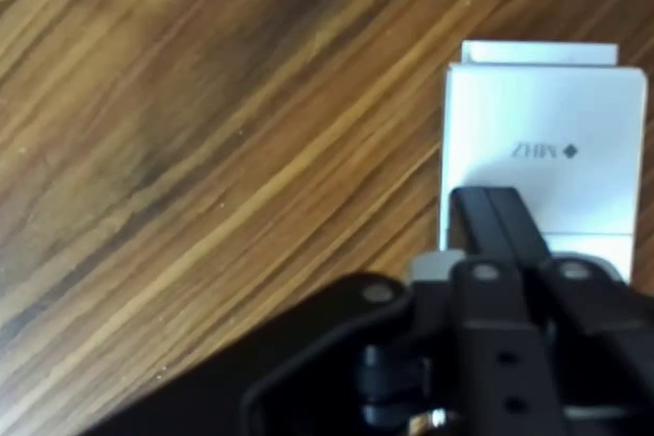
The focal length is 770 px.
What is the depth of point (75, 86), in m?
0.182
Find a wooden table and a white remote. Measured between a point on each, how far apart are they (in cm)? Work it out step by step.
Wooden table: pixel (143, 142), depth ≈ 18.4 cm
White remote: pixel (561, 112), depth ≈ 16.7 cm
Difference in the image plane ≈ 9.5 cm
Depth difference = 18.4 − 16.7 = 1.7 cm
Total distance = √(difference in the image plane² + depth difference²) = √(9.5² + 1.7²) = 9.7 cm
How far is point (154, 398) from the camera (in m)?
0.096
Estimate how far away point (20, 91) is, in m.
0.181
